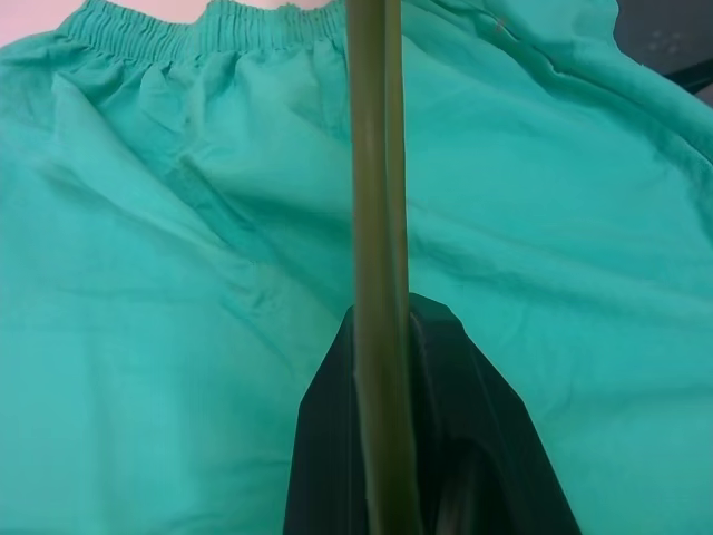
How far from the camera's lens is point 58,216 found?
184 mm

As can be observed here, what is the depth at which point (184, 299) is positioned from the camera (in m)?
0.167

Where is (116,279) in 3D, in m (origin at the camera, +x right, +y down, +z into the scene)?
(-0.096, 0.004, 0.174)

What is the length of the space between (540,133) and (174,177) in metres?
0.148

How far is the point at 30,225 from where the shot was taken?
0.186 m

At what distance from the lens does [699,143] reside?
15.7 centimetres

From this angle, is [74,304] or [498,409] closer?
[498,409]

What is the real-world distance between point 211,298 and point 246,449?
0.056 metres

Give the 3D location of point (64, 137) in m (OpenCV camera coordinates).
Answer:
(-0.127, -0.058, 0.188)

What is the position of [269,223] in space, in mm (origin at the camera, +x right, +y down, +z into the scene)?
(-33, -18, 168)

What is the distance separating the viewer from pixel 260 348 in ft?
0.517

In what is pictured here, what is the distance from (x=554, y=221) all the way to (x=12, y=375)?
21.7 centimetres

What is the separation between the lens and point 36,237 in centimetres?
18.4

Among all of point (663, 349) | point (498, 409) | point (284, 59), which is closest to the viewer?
point (498, 409)

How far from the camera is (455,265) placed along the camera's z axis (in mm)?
151

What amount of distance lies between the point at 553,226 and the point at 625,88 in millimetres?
60

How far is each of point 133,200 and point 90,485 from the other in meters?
0.108

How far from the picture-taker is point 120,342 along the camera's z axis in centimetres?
16.8

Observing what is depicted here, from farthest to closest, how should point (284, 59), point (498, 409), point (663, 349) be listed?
1. point (284, 59)
2. point (663, 349)
3. point (498, 409)

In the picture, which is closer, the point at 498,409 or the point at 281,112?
the point at 498,409

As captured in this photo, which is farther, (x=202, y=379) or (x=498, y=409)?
(x=202, y=379)

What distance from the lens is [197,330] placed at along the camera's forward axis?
0.164 m

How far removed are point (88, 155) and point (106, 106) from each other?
3.7cm
